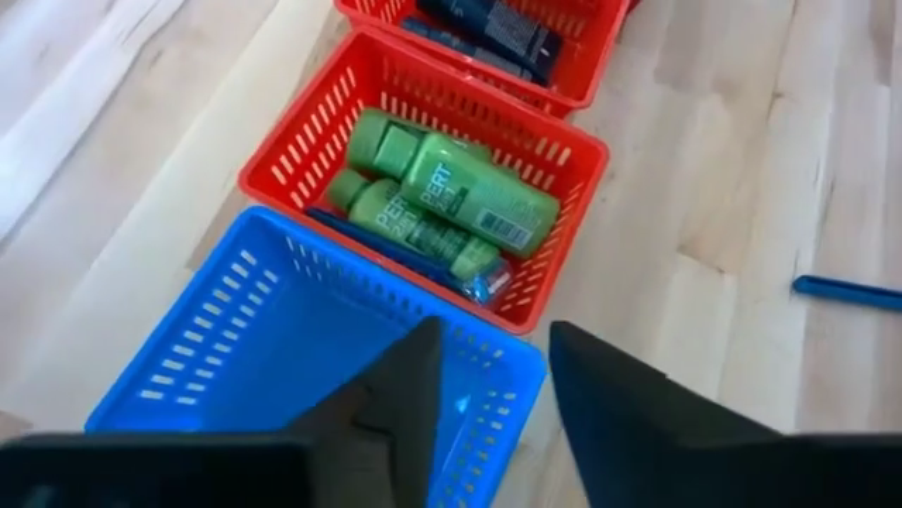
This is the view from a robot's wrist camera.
- right or left: where does the red basket located at (x=534, y=284) have to go to get to the blue basket located at (x=212, y=369)?
- left
- Toward the blue basket located at (x=212, y=369), does the red basket located at (x=534, y=284) need to move up or down in the image?
- down
- Hey, if I nudge the gripper 20 centimetres forward, are the fingertips going to end up short of the red basket located at (x=534, y=284)?
- no
